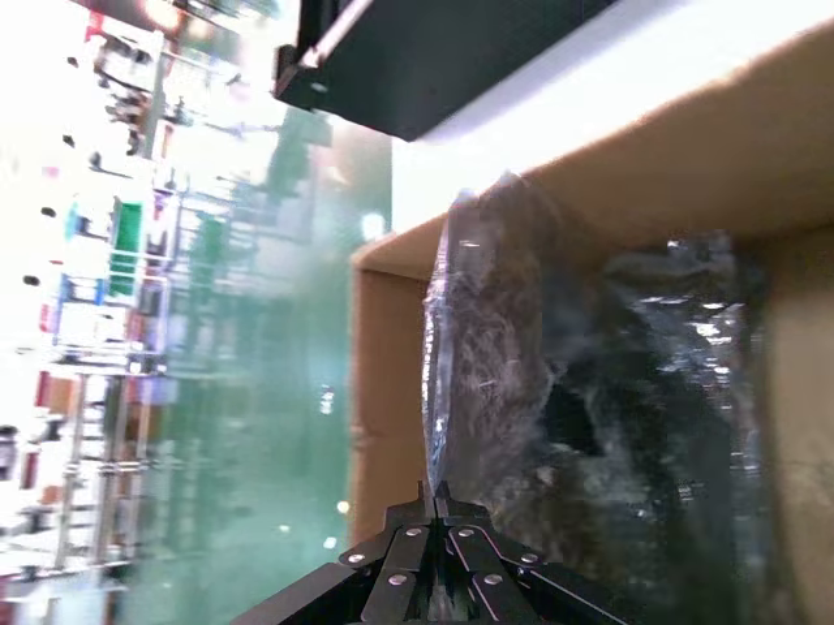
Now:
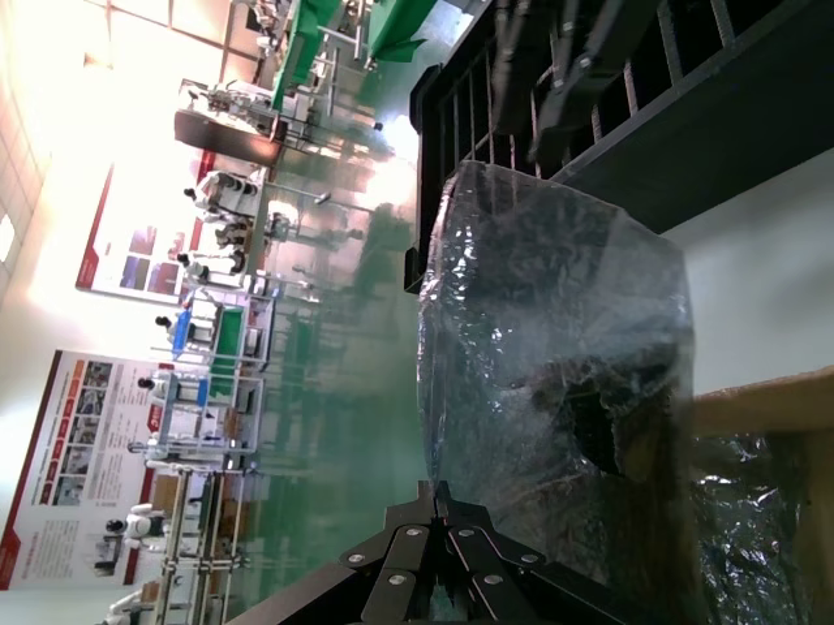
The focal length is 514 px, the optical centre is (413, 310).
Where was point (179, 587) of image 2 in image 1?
[82, 489]
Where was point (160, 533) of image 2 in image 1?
[59, 437]
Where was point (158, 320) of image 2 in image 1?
[44, 211]
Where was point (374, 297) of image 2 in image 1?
[289, 195]
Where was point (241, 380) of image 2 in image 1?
[144, 280]
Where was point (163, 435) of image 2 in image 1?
[55, 337]
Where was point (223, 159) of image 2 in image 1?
[112, 22]
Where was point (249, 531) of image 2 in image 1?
[157, 434]
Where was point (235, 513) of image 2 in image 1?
[140, 416]
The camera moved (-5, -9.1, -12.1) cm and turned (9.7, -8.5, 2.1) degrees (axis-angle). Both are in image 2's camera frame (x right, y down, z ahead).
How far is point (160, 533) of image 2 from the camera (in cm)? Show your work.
Same point in image 1: (59, 437)
Lens distortion: small
With the camera's turn undone = (59, 437) rotated by (-9.7, 8.5, -2.1) degrees = (152, 530)
Shift in x = 152 - 160 = -8 px, too small to triangulate
Estimated depth ≈ 596.9 cm
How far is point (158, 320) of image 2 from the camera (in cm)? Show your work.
Same point in image 1: (44, 211)
Lens distortion: small
With the camera's turn undone = (44, 211) rotated by (-9.7, 8.5, -2.1) degrees = (152, 315)
Shift in x = 152 - 158 = -6 px, too small to triangulate
Estimated depth ≈ 637.4 cm
